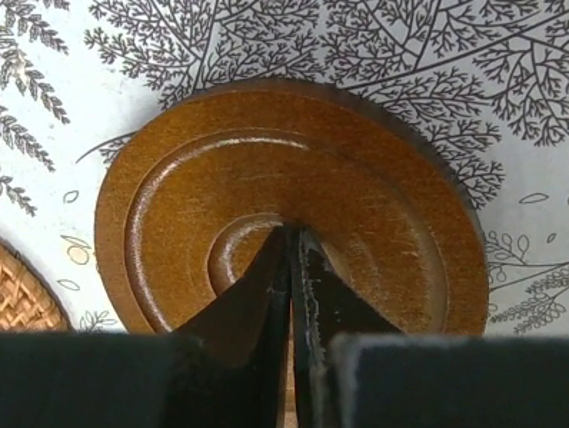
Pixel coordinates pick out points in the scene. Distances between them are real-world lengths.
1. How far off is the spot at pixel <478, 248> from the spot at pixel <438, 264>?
Around 1.0 centimeters.
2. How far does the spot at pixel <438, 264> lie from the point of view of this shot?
Around 13.9 centimeters.
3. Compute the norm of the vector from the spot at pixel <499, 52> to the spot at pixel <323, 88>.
Approximately 4.1 centimeters.
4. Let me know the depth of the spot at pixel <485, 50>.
It's about 12.2 centimeters away.
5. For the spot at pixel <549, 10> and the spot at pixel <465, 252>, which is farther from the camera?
Probably the spot at pixel <465, 252>.
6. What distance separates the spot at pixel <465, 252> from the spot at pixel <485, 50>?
My estimate is 4.8 centimeters.
